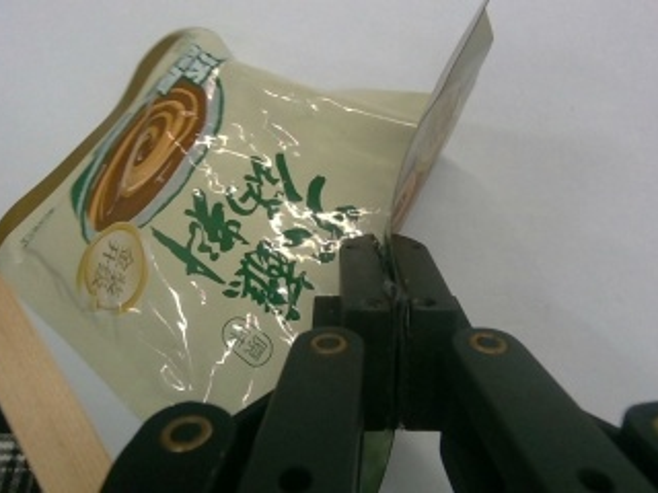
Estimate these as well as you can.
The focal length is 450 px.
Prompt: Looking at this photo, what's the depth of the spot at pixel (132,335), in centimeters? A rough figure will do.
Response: 14

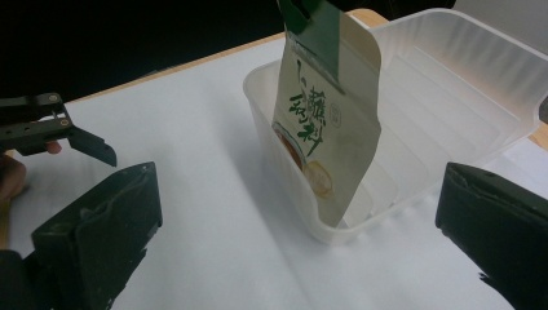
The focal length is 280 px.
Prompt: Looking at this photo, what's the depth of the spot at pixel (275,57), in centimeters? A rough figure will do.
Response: 39

